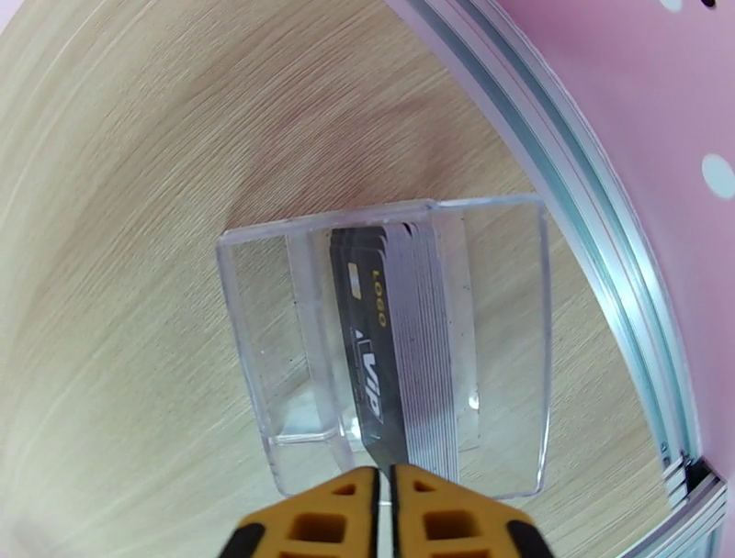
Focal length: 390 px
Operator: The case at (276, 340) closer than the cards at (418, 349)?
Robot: No.
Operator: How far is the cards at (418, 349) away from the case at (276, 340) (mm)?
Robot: 90 millimetres.
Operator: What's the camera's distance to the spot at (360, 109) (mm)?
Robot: 152 millimetres.
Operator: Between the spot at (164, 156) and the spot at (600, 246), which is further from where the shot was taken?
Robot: The spot at (600, 246).
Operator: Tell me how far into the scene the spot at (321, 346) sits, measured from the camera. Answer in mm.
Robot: 172 millimetres.
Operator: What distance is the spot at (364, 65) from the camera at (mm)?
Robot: 148 millimetres.
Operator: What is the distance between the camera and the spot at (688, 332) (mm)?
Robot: 209 millimetres.
